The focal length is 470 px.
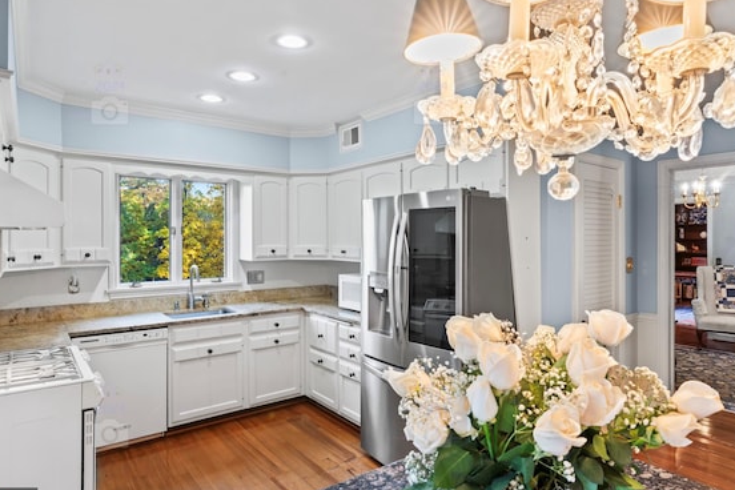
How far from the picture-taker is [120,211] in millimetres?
3785

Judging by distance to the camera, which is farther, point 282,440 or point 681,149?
point 282,440

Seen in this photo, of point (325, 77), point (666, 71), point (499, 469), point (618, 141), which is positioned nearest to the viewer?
point (499, 469)

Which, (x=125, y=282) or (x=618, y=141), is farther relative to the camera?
(x=125, y=282)

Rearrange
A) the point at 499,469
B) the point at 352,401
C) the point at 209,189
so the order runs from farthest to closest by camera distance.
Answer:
the point at 209,189 > the point at 352,401 > the point at 499,469

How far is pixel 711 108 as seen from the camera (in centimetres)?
119

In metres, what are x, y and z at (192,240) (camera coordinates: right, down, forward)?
(-1.55, -0.04, 4.15)

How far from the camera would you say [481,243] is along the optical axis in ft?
8.53

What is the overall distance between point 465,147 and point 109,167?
117 inches

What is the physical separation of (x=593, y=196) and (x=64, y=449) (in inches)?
139

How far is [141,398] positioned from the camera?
128 inches

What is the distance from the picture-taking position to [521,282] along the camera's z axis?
9.32ft

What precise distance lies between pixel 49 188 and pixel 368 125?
2335 mm

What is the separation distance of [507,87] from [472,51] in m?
0.16

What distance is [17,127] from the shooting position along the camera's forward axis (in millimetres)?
2699

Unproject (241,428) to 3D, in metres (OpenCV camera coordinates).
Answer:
(-0.95, 1.39, 3.58)

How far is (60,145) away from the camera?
10.7ft

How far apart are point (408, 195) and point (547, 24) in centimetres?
144

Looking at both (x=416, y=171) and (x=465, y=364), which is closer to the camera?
(x=465, y=364)

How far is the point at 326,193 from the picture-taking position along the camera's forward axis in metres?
4.32

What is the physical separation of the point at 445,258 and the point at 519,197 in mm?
623

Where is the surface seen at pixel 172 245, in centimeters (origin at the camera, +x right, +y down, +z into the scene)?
(-169, 0, 404)

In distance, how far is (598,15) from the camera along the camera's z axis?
1.38 m
